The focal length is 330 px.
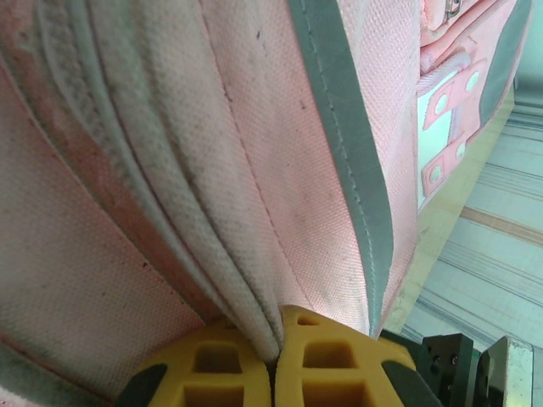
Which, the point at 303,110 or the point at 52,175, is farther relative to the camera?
the point at 303,110

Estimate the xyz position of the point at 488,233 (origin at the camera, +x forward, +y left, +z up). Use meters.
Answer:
(0.693, -0.466, -0.068)

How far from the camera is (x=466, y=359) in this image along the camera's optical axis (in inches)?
7.72

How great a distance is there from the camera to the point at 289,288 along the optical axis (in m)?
0.093

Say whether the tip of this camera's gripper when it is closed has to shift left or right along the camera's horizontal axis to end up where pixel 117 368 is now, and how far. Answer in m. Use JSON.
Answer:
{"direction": "left", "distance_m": 0.034}

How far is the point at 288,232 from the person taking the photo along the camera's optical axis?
8.8cm

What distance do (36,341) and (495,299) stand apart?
0.796m

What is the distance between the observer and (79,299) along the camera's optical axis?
0.064 m

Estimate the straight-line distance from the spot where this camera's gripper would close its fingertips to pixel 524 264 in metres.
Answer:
0.751

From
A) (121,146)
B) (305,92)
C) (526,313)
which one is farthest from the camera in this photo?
(526,313)

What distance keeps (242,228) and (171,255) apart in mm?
15

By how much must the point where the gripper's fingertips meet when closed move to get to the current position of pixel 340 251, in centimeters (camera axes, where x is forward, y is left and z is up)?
(1.1, -2.2, 1.8)

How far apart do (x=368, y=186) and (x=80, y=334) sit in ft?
0.269

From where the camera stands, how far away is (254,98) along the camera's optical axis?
0.068m

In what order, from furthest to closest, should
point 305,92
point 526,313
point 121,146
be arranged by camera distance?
point 526,313
point 305,92
point 121,146

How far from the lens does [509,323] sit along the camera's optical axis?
63.4 centimetres

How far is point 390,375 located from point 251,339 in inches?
1.12

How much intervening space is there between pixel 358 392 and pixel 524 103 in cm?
86.6

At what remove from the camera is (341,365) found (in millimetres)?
72

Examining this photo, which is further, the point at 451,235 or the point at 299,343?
the point at 451,235

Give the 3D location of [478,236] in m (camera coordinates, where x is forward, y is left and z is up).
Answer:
(0.702, -0.452, -0.076)

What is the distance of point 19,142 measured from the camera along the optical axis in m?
0.051

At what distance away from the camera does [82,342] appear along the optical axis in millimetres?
67

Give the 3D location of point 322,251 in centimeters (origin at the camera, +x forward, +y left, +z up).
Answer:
(10.0, -1.7, -1.5)

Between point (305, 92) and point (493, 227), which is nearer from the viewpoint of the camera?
point (305, 92)

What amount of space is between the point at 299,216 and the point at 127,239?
0.145 ft

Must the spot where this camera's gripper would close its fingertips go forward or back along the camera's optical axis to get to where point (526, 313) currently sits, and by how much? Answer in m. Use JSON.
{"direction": "forward", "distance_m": 0.529}
